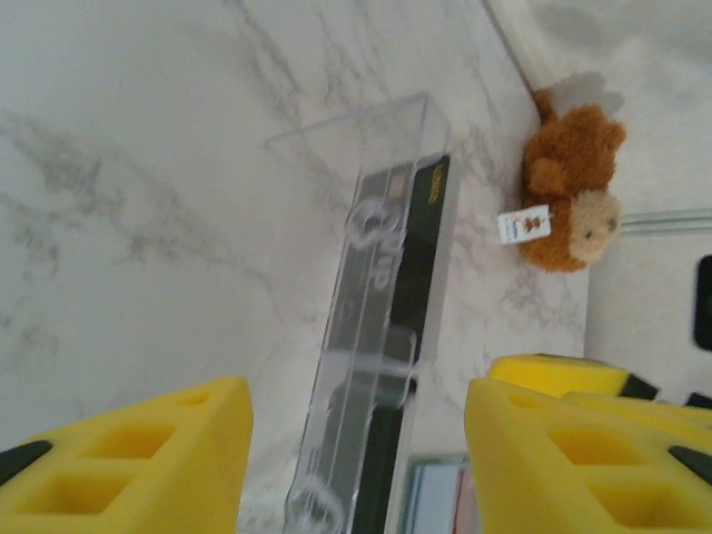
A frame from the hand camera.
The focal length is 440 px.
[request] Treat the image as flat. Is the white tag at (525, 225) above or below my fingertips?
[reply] In the image, the white tag at (525, 225) is above the fingertips.
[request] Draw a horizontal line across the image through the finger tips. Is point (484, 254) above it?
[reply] Yes.
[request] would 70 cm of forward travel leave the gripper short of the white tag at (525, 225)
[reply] no
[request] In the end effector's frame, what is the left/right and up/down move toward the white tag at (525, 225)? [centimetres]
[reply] Shift 17.4 cm to the right and 11.7 cm down.
